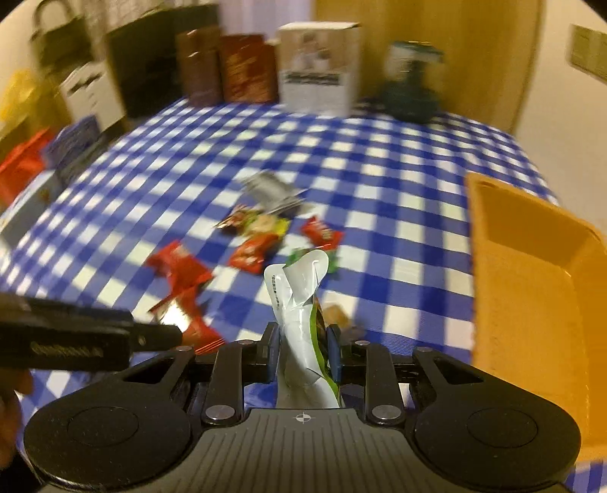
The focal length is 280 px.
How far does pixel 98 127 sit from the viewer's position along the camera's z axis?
726 mm

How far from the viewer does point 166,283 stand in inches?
10.06

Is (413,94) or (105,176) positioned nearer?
(105,176)

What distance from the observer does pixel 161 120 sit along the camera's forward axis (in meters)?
0.540

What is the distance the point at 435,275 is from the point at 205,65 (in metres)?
0.615

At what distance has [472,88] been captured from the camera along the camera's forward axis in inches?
18.71

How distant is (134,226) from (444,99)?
26.52 inches

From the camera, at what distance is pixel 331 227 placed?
298 mm

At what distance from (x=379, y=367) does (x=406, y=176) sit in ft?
1.131

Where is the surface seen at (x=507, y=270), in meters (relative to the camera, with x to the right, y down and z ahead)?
(0.225, 0.009, 0.252)

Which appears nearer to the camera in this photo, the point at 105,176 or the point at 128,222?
the point at 128,222

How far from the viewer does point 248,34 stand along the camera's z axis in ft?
1.402

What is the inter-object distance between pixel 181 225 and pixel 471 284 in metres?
0.321

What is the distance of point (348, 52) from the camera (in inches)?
15.55

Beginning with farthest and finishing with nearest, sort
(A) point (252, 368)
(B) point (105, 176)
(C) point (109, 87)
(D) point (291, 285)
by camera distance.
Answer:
(C) point (109, 87) > (B) point (105, 176) > (D) point (291, 285) > (A) point (252, 368)

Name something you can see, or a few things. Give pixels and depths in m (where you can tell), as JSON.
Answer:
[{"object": "white carton", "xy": [320, 72], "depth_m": 0.439}, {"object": "green glass jar", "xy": [411, 87]}, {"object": "silver-and-green snack pouch", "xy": [299, 303], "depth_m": 0.140}, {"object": "orange tray", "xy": [531, 288], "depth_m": 0.235}]

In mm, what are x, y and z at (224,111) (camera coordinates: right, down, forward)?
(-170, -328, 542)

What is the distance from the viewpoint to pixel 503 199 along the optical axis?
248 millimetres
